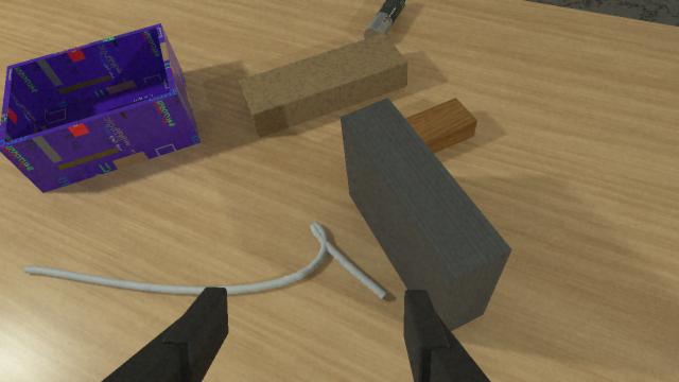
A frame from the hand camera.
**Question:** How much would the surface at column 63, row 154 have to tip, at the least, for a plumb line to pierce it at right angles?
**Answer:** roughly 90°

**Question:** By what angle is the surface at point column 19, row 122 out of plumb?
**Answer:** roughly 0°

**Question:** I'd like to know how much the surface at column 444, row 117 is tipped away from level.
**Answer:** roughly 0°

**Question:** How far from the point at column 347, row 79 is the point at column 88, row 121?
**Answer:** roughly 22.3 cm

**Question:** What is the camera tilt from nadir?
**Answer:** roughly 36°

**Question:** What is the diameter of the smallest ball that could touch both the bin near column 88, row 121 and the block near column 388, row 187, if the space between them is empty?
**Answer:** roughly 15.7 cm

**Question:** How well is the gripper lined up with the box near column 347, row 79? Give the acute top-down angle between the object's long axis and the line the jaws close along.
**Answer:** roughly 23°

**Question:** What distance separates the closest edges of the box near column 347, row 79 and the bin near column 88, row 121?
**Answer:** roughly 5.2 cm

